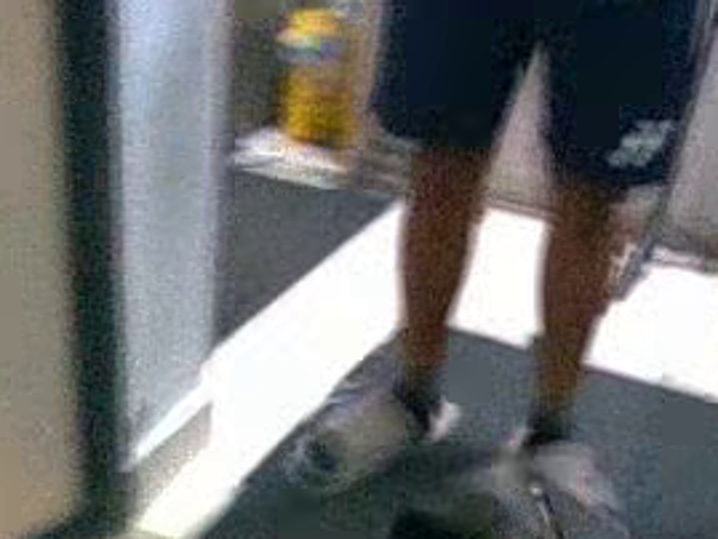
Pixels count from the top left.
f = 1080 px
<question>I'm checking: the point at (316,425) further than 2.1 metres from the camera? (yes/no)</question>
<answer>No</answer>
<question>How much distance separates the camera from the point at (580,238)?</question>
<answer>About 1.3 metres</answer>
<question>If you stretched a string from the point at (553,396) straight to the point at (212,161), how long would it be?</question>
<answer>About 0.5 metres</answer>
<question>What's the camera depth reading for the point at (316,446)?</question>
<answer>About 1.4 metres</answer>
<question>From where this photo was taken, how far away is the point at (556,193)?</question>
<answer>About 1.3 metres</answer>
